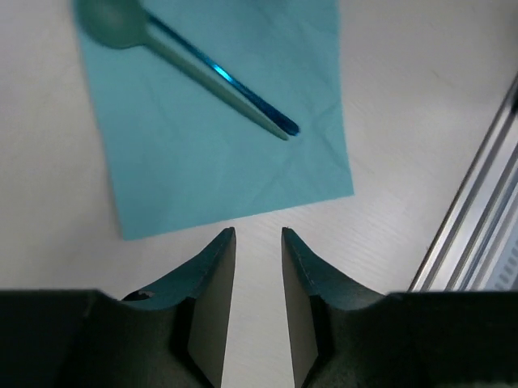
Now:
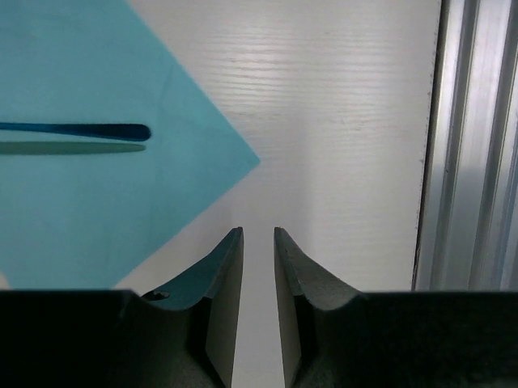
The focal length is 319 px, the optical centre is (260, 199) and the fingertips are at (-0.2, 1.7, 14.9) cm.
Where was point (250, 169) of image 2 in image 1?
[344, 196]
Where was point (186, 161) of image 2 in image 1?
[308, 166]
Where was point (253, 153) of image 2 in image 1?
[352, 187]
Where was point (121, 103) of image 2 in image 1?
[292, 102]
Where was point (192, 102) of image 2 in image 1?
[334, 132]
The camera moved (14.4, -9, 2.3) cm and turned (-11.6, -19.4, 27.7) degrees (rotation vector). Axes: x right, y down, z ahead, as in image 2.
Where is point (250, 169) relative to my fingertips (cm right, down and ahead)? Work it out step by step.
Match in image 1: (344, 196)
Lens distortion: small
Without the rotation = (344, 196) rotated by (11.6, 19.4, -27.7) degrees = (447, 50)
Shift in x = 447 - 250 = 197 px
Pixels from centre = 447 - 260 = 187 px
Depth = (focal length * move right - pixels from centre * move ahead) / shift = (319 * 14.4 - 187 * 2.3) / 197 = (4593.6 - 430.1) / 197 = 4163.5 / 197 = 21.1 cm
Right of the camera = (x - centre x) * depth / focal length = (250 - 260) * 21.1 / 319 = -0.7 cm
Down from the camera = (y - centre y) * depth / focal length = (169 - 199) * 21.1 / 319 = -2.0 cm
Offset = (right, down, depth) - fingertips = (-0.7, -2.0, 21.1) - (-0.2, 1.7, 14.9) = (-0.5, -3.7, 6.2) cm
Between the fingers? no
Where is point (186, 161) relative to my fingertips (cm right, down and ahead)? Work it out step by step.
Match in image 1: (308, 166)
Lens distortion: small
Without the rotation = (308, 166) rotated by (11.6, 19.4, -27.7) degrees = (388, 42)
Shift in x = 388 - 186 = 202 px
Pixels from centre = 388 - 260 = 128 px
Depth = (focal length * move right - pixels from centre * move ahead) / shift = (319 * 14.4 - 128 * 2.3) / 202 = (4593.6 - 294.4) / 202 = 4299.2 / 202 = 21.3 cm
Right of the camera = (x - centre x) * depth / focal length = (186 - 260) * 21.3 / 319 = -4.9 cm
Down from the camera = (y - centre y) * depth / focal length = (161 - 199) * 21.3 / 319 = -2.5 cm
Offset = (right, down, depth) - fingertips = (-4.9, -2.5, 21.3) - (-0.2, 1.7, 14.9) = (-4.7, -4.2, 6.4) cm
Between the fingers? no
